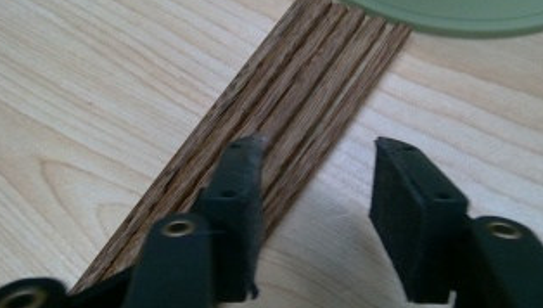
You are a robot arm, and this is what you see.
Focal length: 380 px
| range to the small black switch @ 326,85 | no small black switch in this image |
| the spot at 204,142 ↔ the spot at 358,251 distance | 6.3 cm |
| sticks (x, y) | 303,70 |
| the spot at 196,177 depth estimate | 12.6 cm |
